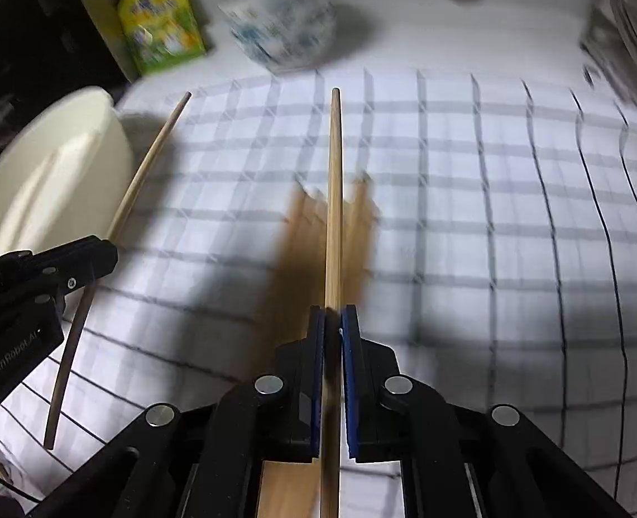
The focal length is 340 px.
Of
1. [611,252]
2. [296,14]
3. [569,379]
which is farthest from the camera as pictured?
[296,14]

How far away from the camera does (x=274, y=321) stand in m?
0.207

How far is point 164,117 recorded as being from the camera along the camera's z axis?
0.341 meters

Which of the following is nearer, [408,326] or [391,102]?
[408,326]

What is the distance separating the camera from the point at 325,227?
23.2cm

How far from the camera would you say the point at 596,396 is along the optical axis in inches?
5.47

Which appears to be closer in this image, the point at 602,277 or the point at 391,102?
the point at 602,277

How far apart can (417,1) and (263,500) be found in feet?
1.662

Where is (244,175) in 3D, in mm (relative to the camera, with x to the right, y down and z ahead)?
(-62, -68, 274)

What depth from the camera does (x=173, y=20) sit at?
14.70 inches

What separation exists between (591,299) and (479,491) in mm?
175

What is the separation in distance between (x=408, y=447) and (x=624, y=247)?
23.0 centimetres

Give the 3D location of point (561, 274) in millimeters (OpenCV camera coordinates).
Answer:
(155, 12, 179)

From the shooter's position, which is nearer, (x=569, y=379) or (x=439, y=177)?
(x=569, y=379)

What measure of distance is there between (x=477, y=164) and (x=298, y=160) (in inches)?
5.56

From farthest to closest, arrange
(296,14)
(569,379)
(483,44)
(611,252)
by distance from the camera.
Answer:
(483,44) > (296,14) > (611,252) > (569,379)

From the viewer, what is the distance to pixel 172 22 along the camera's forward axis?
37.5 centimetres

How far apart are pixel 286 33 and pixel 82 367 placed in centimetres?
35.1

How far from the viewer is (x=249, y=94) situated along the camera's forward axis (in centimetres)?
31.2

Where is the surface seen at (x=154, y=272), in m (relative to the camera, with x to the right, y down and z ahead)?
(-0.127, 0.012, 0.246)

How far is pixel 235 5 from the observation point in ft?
0.842

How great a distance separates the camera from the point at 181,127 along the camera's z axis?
0.328 meters

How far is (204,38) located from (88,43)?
0.618ft
